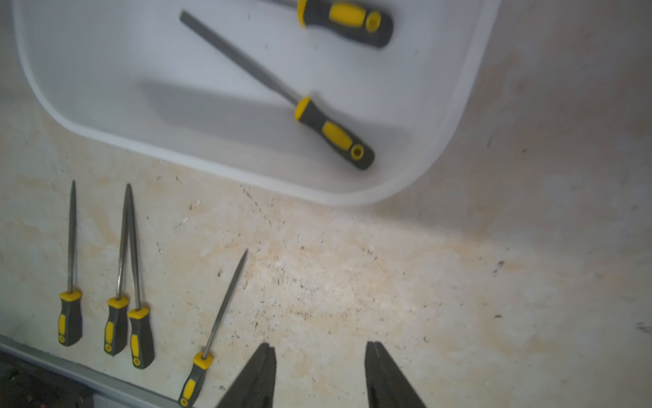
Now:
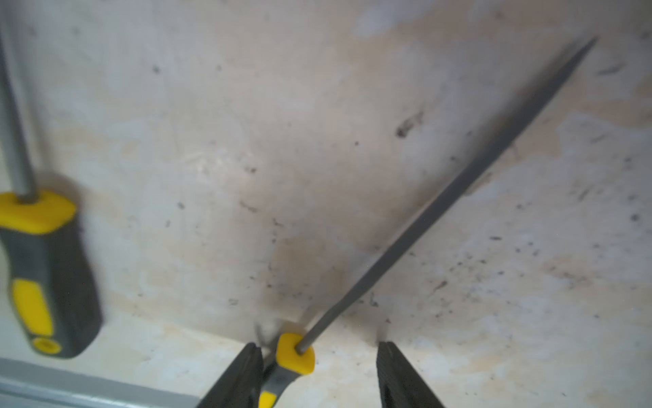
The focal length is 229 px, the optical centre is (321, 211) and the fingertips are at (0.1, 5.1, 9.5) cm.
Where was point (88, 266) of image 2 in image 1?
[151, 331]
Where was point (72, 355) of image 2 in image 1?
[143, 367]
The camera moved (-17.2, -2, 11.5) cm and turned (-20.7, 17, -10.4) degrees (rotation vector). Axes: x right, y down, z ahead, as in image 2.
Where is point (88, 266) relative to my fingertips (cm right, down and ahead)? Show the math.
In image 1: (151, 331)
Lens distortion: small
Corrected for the turn = (151, 331) rotated by (20.7, -17, 10.4) degrees = (24, 216)
Disparity in x = 24 - 88 = -64 px
Pixels from centre = 24 - 321 = -297 px
Depth = (focal length · move right - pixels from centre · move ahead) / disparity = (229 · (-17.2) - (-297) · 11.5) / (-64) = (-3938.8 - (-3415.5)) / (-64) = -523.3 / (-64) = 8.2 cm
Right of the camera ≈ -8.4 cm
Down from the camera ≈ 1.8 cm
Offset = (right, down, depth) - fingertips = (-8.4, 1.8, 8.2) - (0.1, 5.1, 9.5) = (-8.5, -3.3, -1.3) cm
Would closing now pinch that exact spot? no
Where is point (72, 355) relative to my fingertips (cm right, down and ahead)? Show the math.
In image 1: (143, 367)
Lens distortion: small, but non-square pixels can throw off triangulation
Estimated depth ≈ 8.0 cm
Right of the camera ≈ -8.8 cm
Down from the camera ≈ 4.7 cm
Offset = (right, down, depth) - fingertips = (-8.8, 4.7, 8.0) - (0.1, 5.1, 9.5) = (-8.9, -0.4, -1.5) cm
Would closing now pinch that exact spot? no
